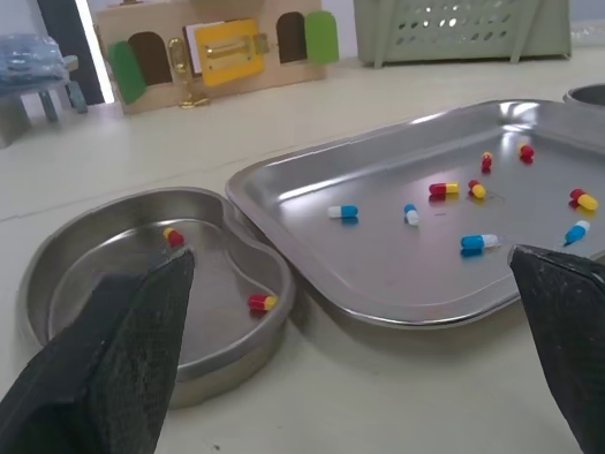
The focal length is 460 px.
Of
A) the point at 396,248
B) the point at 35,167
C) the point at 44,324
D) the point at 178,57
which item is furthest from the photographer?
the point at 178,57

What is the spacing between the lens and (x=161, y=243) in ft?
0.888

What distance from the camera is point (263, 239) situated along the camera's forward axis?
24.5 centimetres

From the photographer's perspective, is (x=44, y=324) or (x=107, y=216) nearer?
(x=44, y=324)

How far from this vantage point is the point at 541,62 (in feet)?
2.037

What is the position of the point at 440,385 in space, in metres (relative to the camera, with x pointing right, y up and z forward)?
(0.049, -0.056, 0.159)

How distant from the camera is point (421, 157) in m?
0.355

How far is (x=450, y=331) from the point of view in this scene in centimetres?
18.1

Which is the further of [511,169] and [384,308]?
[511,169]

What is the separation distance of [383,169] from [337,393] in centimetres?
21.3

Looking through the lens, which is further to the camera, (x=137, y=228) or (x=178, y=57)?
(x=178, y=57)

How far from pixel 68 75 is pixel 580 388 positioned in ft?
1.876

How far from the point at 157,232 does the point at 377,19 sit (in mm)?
529

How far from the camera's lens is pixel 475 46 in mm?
640

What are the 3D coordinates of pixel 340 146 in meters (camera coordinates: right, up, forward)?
(0.029, 0.059, 0.331)

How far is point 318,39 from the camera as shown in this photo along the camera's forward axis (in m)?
0.627

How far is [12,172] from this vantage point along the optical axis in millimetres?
428

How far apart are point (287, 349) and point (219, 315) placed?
4.1 centimetres

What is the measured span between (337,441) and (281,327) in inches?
2.24

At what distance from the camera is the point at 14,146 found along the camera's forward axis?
50.6 centimetres

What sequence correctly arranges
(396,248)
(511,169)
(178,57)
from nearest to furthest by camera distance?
(396,248) < (511,169) < (178,57)

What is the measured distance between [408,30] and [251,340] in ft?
2.041

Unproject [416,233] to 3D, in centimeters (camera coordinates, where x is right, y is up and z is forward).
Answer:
(6.6, -0.4, 25.7)
